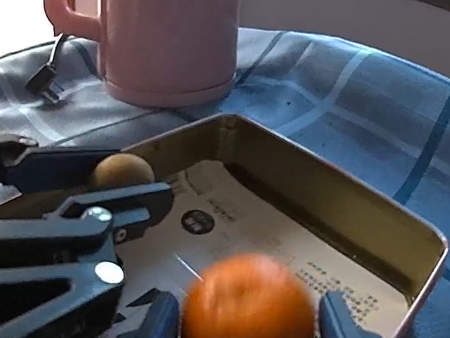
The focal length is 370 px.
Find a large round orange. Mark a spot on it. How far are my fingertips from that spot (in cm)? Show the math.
Where the fingertips would meet: pixel (248, 308), depth ≈ 12.9 cm
Large round orange: pixel (248, 323), depth ≈ 9.6 cm
Ahead = object depth - fingertip depth = 9.6 - 12.9 = -3.3 cm
Right of the fingertips ≈ 0.0 cm
Down from the fingertips ≈ -0.5 cm
Total distance = √(ahead² + right² + down²) = √((-3.3)² + 0.0² + (-0.5)²) = 3.3 cm
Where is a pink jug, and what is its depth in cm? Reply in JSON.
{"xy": [165, 25], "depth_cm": 27.8}
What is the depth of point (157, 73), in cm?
30.0
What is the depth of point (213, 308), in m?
0.101
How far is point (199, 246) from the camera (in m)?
0.191
